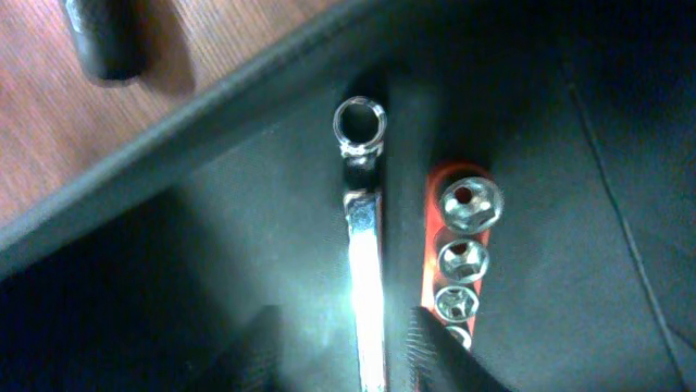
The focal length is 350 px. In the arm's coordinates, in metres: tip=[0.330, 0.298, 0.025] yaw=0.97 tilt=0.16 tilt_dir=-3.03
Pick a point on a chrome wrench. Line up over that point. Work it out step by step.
Chrome wrench: at (361, 115)
Spot straight below the gripper: (351, 281)
Offset right in the image ≈ 0.002 m
Offset up in the image ≈ 0.052 m
Image right, in the arm's axes = (cos(yaw), sin(yaw)) = (cos(0.97), sin(0.97)) = (0.565, 0.825)
Image up, in the arm's axes = (-sin(yaw), cos(yaw)) = (-0.825, 0.565)
Move = offset right * image right + offset up * image up = 0.002 * (0.565, 0.825) + 0.052 * (-0.825, 0.565) = (-0.042, 0.031) m
New position = tip + move = (0.330, 0.298) + (-0.042, 0.031) = (0.288, 0.329) m
Distance to move = sqrt((-0.042)^2 + 0.031^2) = 0.052 m
Lined up already (within 0.02 m)? 0.052 >= 0.02, so no
